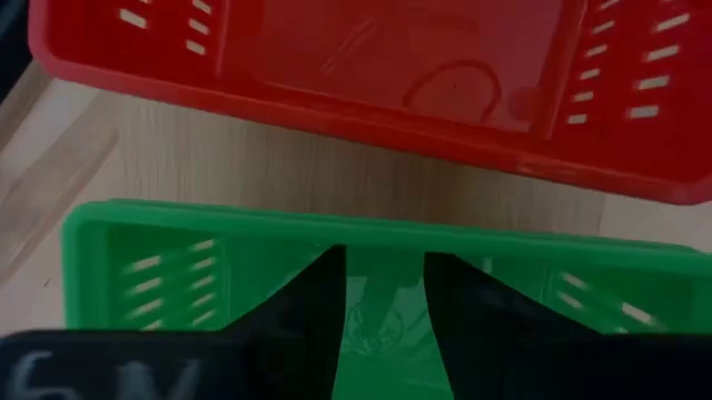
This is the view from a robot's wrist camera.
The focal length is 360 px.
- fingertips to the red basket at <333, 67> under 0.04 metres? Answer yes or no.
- no
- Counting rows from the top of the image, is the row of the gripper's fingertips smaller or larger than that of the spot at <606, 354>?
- smaller
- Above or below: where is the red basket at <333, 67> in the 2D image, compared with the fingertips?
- above
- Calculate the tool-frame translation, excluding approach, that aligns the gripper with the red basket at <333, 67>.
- left by 0.022 metres, then up by 0.058 metres
